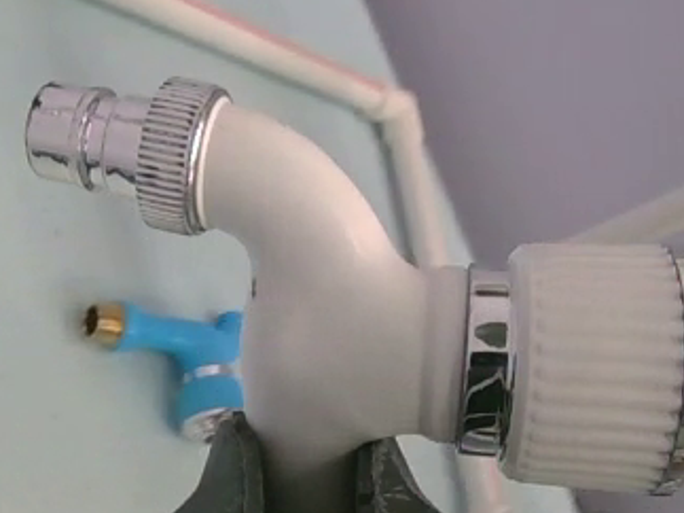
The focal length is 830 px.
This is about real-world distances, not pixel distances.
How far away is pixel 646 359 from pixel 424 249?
1.848 feet

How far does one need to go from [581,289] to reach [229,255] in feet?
1.410

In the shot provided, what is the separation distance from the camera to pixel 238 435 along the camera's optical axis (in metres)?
0.132

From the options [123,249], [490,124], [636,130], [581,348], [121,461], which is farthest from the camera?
[490,124]

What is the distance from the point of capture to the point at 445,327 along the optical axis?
0.391 feet

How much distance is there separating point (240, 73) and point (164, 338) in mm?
250

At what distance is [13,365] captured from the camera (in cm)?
39.7

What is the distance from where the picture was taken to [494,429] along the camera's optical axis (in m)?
0.119

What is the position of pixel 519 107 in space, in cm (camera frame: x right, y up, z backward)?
(16.5, 13.7, -79.0)

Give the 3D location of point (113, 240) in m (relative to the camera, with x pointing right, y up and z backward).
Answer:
(-0.130, 0.008, -0.473)

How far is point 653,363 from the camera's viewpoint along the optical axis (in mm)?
115

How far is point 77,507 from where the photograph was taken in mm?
390

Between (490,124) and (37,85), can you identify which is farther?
(490,124)

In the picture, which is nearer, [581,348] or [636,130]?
[581,348]

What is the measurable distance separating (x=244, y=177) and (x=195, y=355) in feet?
1.136

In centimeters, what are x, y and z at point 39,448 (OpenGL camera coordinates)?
(-14.6, -9.2, -38.9)

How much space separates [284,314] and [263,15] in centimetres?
58.5

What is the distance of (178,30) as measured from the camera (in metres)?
0.584

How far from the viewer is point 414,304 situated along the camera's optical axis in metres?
0.121

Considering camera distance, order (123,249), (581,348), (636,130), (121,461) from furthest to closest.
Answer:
(636,130) > (123,249) > (121,461) > (581,348)

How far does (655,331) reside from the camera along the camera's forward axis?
115 millimetres

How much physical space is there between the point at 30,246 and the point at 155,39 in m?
0.198

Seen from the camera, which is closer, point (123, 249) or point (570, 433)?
point (570, 433)
